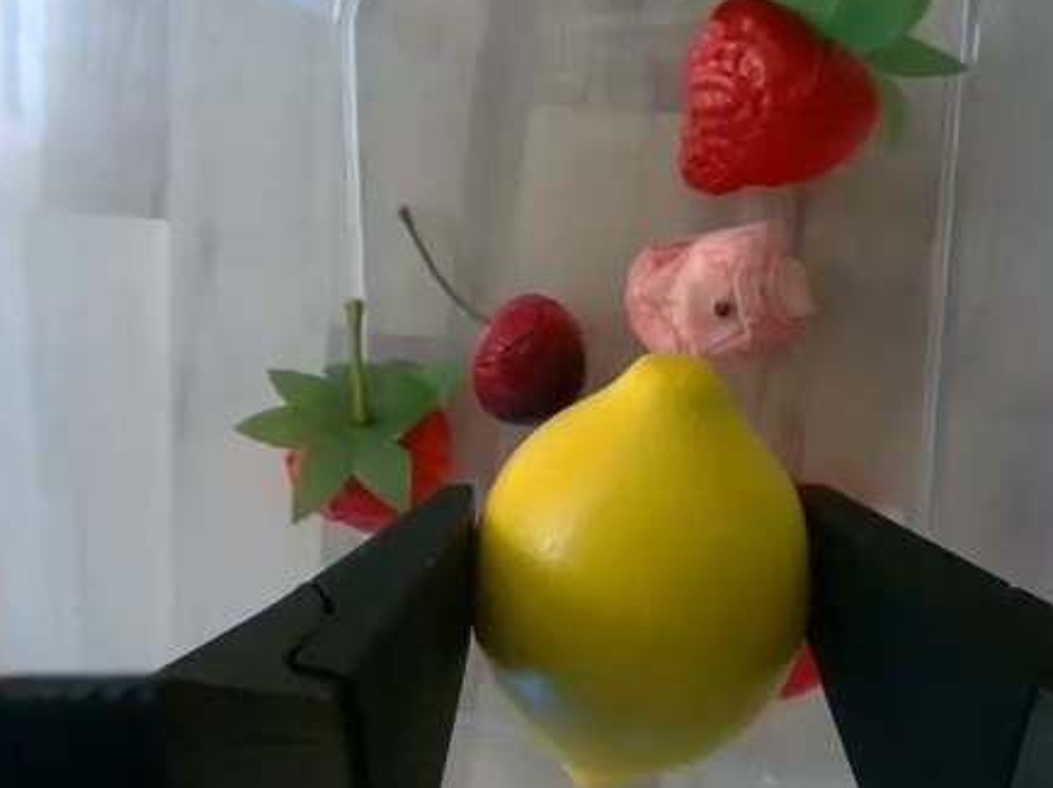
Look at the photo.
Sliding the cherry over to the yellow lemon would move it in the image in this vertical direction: down.
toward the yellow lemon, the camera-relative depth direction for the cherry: closer
